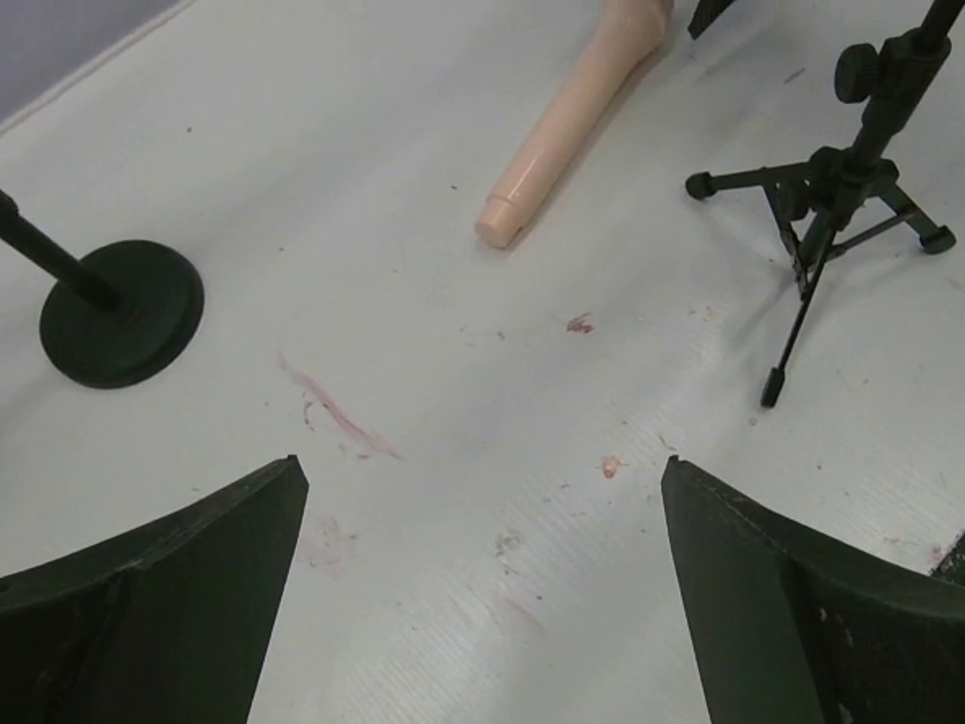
> Must the jaws be moved left so they line up with the black stand at pixel 121,317?
yep
> Must the jaws be moved left so they line up with the peach microphone?
nope
> Must the jaws be moved left so they line up with the tripod at pixel 832,185?
nope
